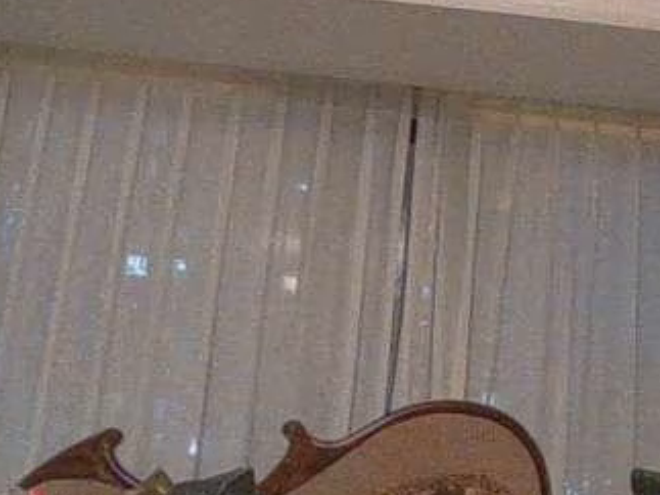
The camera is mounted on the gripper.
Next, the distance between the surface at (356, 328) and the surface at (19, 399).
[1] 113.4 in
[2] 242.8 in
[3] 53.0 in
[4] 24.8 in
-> [3]
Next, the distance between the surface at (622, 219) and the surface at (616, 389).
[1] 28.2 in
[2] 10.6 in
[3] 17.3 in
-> [1]
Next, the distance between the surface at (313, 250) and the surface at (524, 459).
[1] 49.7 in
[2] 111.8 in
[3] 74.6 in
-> [1]
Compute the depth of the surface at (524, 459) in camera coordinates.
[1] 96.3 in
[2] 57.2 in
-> [1]
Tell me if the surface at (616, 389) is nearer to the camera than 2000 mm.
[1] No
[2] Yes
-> [1]
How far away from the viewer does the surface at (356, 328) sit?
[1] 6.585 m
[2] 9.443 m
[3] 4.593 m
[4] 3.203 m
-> [4]
